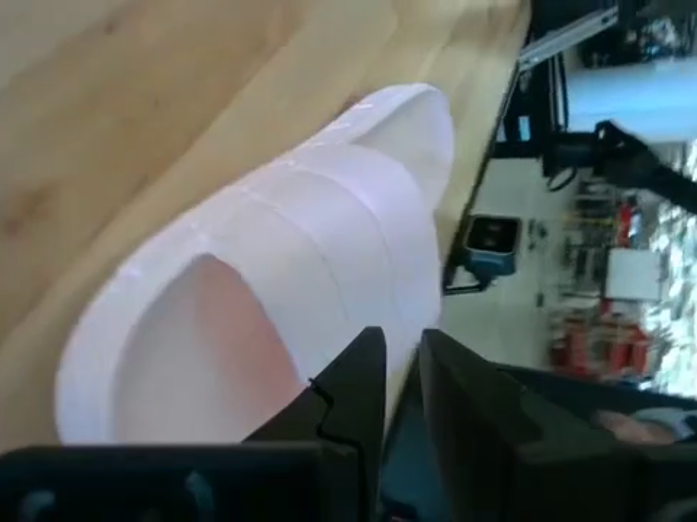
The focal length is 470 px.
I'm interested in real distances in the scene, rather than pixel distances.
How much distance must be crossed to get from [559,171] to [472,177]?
40.8 cm

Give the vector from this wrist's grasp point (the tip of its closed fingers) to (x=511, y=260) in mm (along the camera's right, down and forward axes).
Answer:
(124, -21, 282)

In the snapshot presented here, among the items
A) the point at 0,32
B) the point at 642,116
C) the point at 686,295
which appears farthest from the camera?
the point at 686,295

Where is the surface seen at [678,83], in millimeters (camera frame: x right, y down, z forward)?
(1934, -1042, 2682)

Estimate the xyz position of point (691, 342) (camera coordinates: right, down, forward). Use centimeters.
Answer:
(267.2, 63.8, 354.3)

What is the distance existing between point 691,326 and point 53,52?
14.604 feet

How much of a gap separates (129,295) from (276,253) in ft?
0.14

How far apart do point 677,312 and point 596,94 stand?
1.94 meters

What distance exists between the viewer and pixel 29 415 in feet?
0.41

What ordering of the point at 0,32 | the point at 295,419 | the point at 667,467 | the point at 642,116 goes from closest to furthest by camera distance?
the point at 667,467 < the point at 295,419 < the point at 0,32 < the point at 642,116

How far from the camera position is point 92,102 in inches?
5.25

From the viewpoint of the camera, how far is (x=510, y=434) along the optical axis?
6.0 cm

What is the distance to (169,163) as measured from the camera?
157mm

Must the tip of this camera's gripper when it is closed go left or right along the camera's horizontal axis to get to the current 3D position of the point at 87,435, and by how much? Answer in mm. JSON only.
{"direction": "left", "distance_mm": 76}

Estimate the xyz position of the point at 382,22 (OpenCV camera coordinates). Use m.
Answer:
(0.021, -0.143, 0.282)

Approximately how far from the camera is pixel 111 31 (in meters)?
0.14

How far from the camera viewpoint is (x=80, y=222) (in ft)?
0.43

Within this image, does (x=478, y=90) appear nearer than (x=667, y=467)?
No

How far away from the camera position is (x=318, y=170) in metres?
0.17

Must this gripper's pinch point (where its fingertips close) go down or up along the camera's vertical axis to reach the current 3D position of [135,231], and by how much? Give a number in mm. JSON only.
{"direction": "up", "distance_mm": 30}

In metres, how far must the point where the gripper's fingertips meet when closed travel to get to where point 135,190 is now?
0.10

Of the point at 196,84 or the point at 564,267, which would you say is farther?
the point at 564,267

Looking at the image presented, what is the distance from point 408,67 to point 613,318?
4246mm

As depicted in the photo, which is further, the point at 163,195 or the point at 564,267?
the point at 564,267

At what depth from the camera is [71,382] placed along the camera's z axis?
0.390ft

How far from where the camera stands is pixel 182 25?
15.9 cm

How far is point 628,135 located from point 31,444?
834mm
